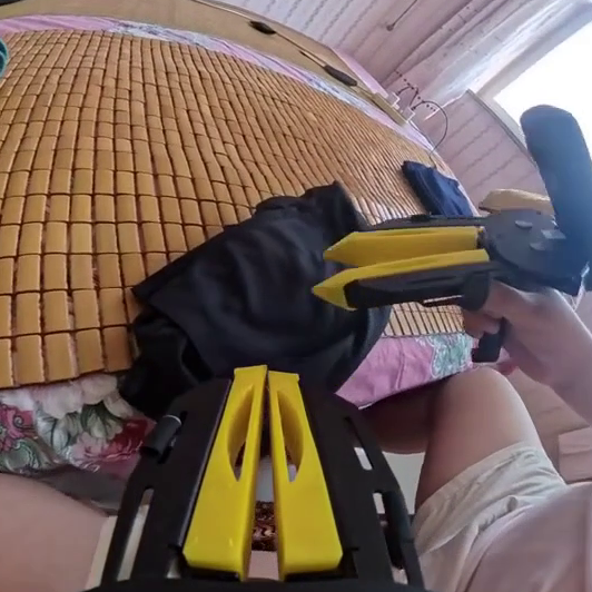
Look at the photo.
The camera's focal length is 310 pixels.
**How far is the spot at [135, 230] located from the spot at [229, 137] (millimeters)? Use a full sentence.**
The segment joining the spot at [135, 230] and the spot at [229, 137] has a length of 345 mm.

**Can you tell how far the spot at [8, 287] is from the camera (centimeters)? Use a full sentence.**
The distance between the lens and the spot at [8, 287] is 24.0 cm.

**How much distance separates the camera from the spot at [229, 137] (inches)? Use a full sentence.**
The spot at [229, 137] has a depth from the camera of 23.7 in.

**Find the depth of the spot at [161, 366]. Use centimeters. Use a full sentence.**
The camera is separated from the spot at [161, 366] by 25.9 cm.

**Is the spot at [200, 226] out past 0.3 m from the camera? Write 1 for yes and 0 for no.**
1

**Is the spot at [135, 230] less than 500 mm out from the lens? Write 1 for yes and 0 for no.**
1

